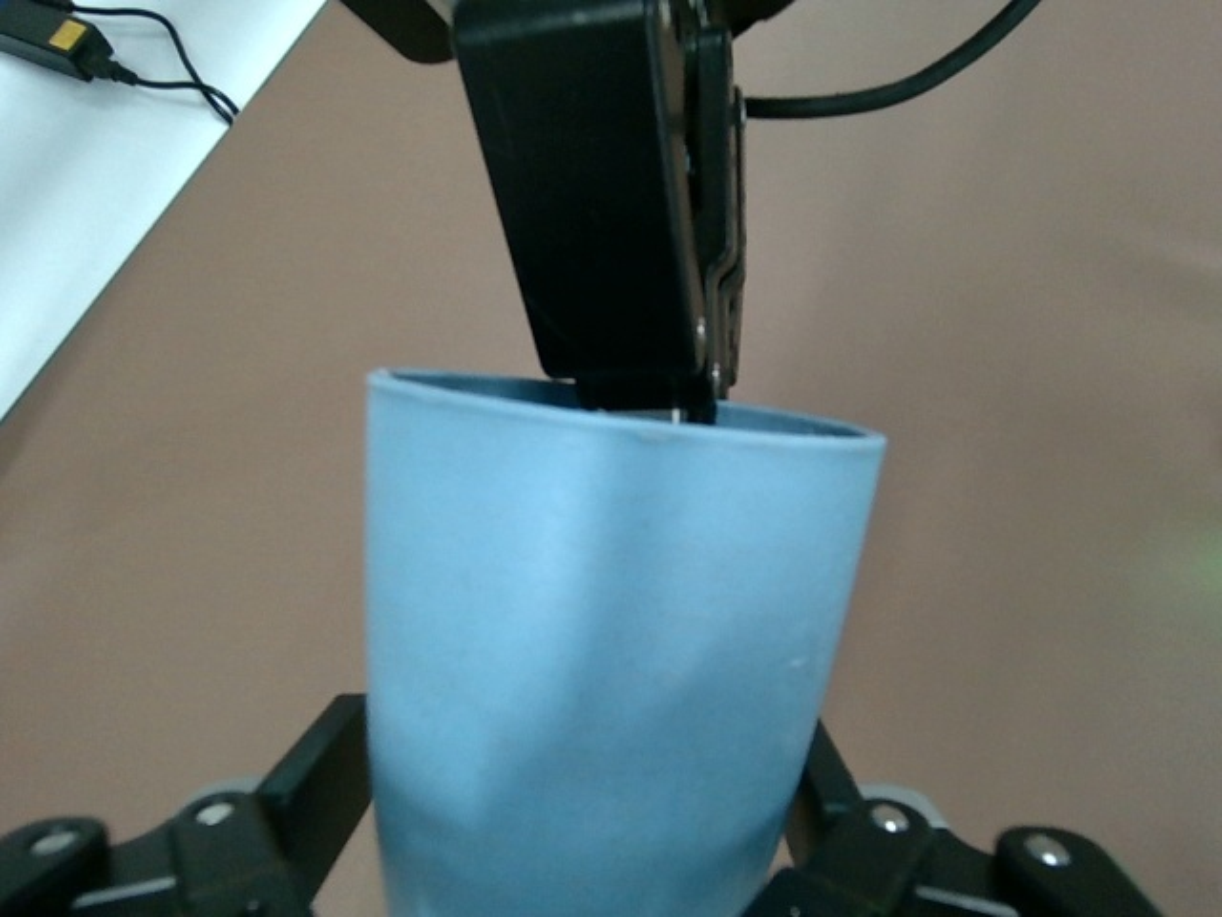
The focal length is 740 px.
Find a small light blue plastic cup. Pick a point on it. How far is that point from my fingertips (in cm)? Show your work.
Where the fingertips would meet: at (570, 746), depth ≈ 16.4 cm
Small light blue plastic cup: at (608, 597), depth ≈ 9.3 cm
Ahead = object depth - fingertip depth = 9.3 - 16.4 = -7.1 cm
Right of the fingertips ≈ 0.9 cm
Down from the fingertips ≈ -4.6 cm
Distance = √(ahead² + right² + down²) = √((-7.1)² + 0.9² + (-4.6)²) = 8.5 cm
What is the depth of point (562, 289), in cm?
14.2
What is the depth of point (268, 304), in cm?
61.3
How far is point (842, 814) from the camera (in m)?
0.11
